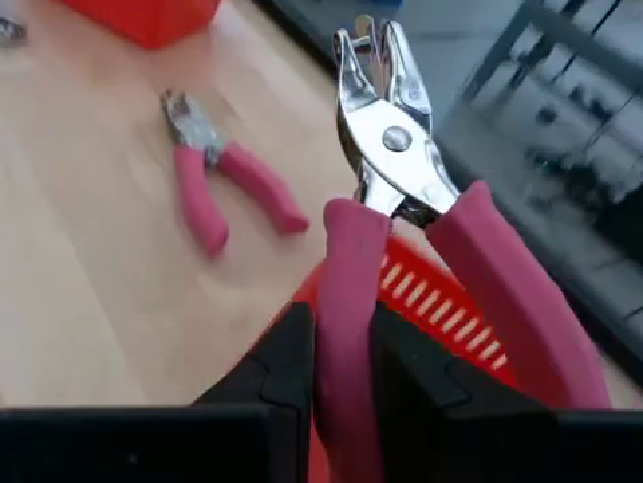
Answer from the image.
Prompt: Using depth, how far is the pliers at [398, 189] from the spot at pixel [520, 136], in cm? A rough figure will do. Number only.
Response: 260

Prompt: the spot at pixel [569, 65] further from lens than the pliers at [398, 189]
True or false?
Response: True.

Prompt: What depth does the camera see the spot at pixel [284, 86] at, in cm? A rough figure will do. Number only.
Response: 36

